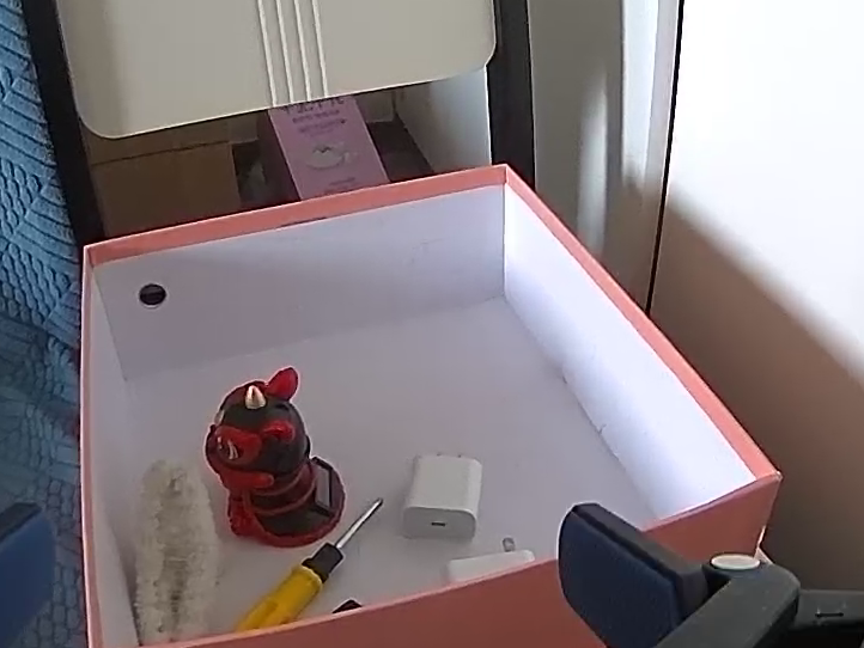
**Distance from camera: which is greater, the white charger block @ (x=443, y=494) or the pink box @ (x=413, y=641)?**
white charger block

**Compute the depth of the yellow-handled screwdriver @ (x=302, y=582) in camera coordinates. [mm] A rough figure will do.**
461

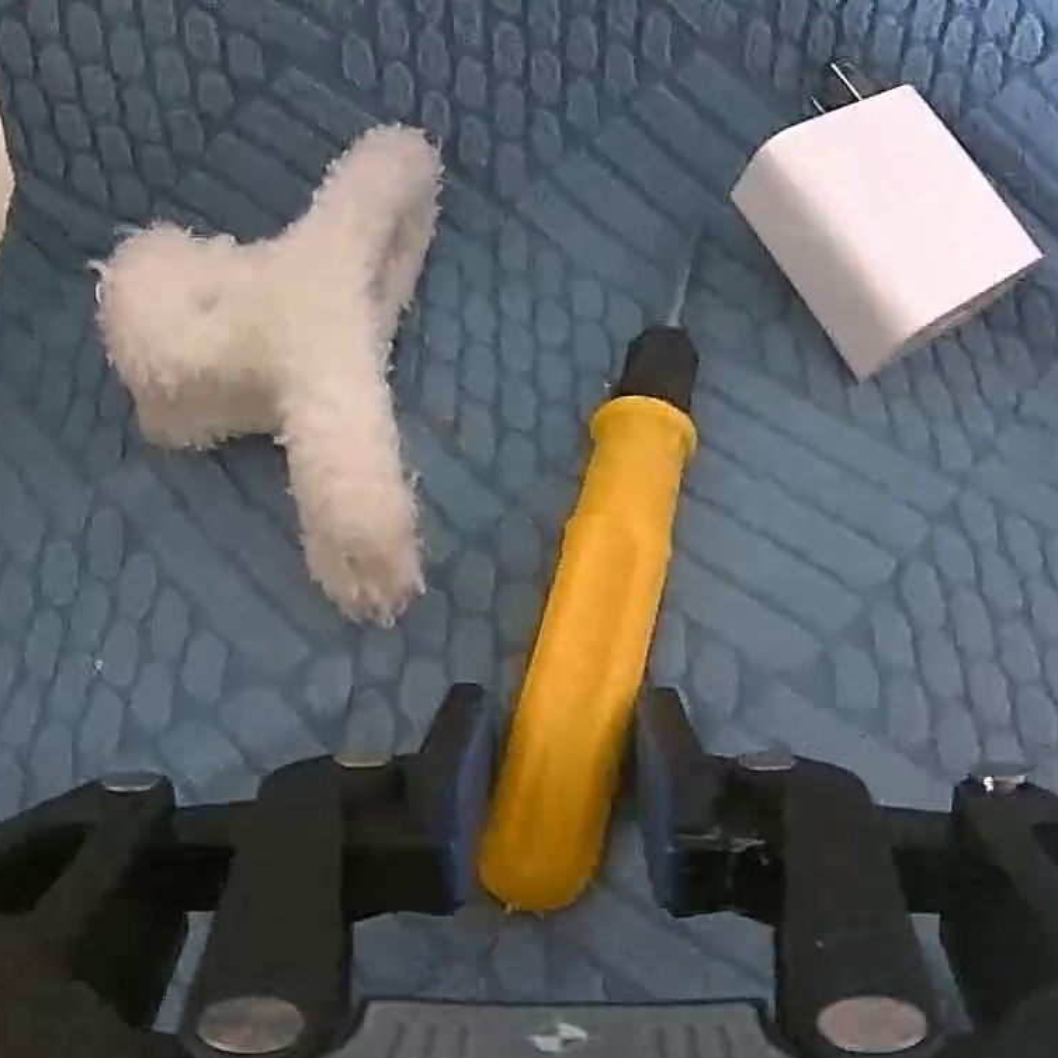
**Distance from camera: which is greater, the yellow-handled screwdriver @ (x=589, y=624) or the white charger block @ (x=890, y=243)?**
white charger block

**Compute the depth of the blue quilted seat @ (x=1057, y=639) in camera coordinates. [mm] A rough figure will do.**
190

